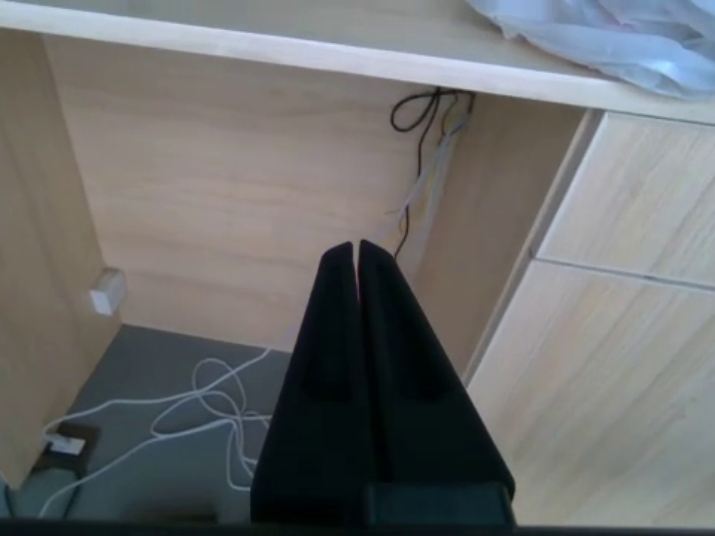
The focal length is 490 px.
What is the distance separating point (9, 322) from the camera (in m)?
0.84

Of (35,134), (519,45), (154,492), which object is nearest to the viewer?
(519,45)

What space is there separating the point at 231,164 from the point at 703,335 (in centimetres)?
77.0

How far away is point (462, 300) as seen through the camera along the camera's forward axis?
61.1 centimetres

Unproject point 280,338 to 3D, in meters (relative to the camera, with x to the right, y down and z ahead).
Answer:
(-0.198, 0.184, 1.257)

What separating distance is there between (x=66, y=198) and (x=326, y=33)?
825 millimetres

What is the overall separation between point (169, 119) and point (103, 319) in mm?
557

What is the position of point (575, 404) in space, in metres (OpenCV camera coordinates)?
(0.230, 0.144, 0.534)

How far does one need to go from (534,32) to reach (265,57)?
0.593 ft

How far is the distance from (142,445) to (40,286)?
40.9 cm

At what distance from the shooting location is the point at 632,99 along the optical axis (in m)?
0.33

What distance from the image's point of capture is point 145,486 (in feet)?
3.27

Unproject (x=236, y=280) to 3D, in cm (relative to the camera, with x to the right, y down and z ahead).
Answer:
(-28.3, 3.0, 113.1)

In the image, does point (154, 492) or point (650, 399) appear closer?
point (650, 399)

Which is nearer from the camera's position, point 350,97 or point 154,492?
point 350,97

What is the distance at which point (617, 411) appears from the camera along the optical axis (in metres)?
0.54

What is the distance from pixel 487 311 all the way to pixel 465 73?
0.25 metres

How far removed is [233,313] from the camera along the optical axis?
120.7cm

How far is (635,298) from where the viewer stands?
1.406 feet

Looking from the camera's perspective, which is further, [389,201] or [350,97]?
[389,201]

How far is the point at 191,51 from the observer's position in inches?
12.74

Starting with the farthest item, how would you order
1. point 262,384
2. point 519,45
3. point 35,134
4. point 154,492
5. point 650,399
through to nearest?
1. point 262,384
2. point 154,492
3. point 35,134
4. point 650,399
5. point 519,45

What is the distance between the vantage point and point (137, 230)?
1.05 m
